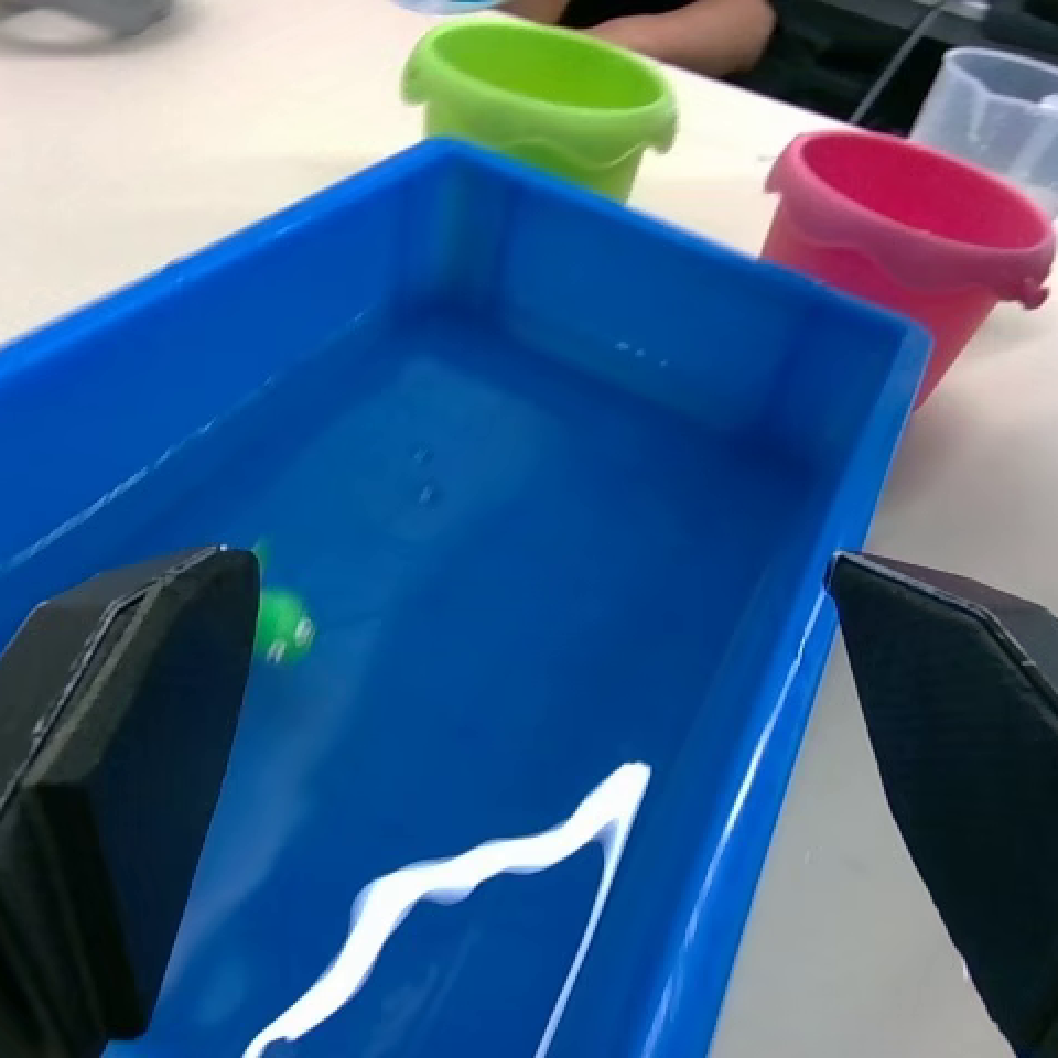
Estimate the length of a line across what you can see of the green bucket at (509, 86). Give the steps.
True size ≈ 10.7 cm
Endpoints: (412, 54), (671, 140)
Size in the image = √((671 - 412)² + (140 - 54)²) = 273 px
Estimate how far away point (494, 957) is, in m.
0.173
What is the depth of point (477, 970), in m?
0.171
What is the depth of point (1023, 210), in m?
0.345
